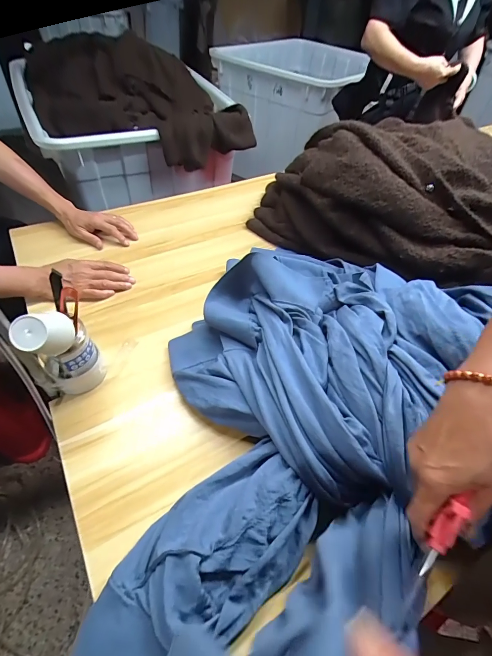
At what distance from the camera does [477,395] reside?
0.908 feet

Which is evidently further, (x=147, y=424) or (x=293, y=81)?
(x=293, y=81)

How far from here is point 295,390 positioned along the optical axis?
0.443 metres

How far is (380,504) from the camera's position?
39.3cm

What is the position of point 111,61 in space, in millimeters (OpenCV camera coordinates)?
(-422, -835, 1012)

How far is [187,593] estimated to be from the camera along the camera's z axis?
34.0cm

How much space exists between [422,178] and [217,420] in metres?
0.592

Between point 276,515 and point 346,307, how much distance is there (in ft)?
1.062

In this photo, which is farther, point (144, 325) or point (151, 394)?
point (144, 325)

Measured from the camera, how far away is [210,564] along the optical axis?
0.354 m

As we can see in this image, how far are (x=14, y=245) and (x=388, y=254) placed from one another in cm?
80.7

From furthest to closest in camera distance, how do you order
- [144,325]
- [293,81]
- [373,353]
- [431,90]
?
[293,81] → [431,90] → [144,325] → [373,353]

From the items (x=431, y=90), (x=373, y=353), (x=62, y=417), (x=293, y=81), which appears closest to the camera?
(x=373, y=353)

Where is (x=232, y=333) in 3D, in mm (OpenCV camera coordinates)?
(-23, 9, 543)

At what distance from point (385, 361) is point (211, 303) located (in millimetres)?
301

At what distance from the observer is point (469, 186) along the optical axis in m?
0.598

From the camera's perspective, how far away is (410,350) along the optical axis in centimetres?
46.3

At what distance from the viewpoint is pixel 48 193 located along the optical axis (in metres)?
0.750

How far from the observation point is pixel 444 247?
1.834 feet

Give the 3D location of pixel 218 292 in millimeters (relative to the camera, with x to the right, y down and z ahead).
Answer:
(-51, -65, 594)

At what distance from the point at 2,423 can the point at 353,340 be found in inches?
41.75

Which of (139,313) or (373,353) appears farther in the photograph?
(139,313)

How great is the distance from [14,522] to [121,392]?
2.762ft
